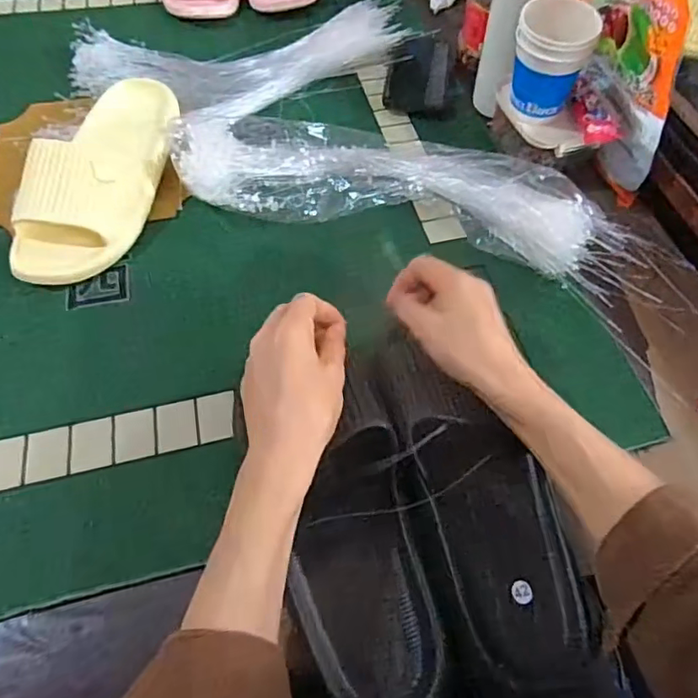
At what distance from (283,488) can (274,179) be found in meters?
0.329

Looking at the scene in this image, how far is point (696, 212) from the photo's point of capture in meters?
0.526

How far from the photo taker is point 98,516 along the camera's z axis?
420mm

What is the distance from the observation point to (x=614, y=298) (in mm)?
506

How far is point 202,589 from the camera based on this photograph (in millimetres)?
318

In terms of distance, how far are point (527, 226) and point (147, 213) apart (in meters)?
0.364

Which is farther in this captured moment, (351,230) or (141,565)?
(351,230)

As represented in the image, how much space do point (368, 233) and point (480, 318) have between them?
20.5cm

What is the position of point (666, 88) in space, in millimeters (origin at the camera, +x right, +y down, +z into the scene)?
(274, -225, 457)

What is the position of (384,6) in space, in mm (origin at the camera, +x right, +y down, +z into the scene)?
(50, -474, 739)

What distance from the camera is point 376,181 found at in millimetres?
557

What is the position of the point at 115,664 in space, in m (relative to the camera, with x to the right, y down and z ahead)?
(-0.144, 0.194, 0.387)

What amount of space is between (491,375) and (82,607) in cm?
30.3

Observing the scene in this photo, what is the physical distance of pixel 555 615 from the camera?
370 millimetres

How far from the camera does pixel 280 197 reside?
549mm

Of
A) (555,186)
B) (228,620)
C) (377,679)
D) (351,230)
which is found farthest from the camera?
(351,230)

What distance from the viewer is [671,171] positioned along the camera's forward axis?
54.0cm

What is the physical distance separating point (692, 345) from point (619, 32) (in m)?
0.294

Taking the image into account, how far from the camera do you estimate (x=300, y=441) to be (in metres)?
0.341

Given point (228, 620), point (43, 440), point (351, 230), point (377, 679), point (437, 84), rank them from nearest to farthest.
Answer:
point (228, 620)
point (377, 679)
point (43, 440)
point (351, 230)
point (437, 84)

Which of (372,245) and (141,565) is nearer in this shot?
(141,565)

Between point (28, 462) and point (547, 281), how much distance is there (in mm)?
445

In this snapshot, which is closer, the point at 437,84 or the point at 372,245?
the point at 372,245
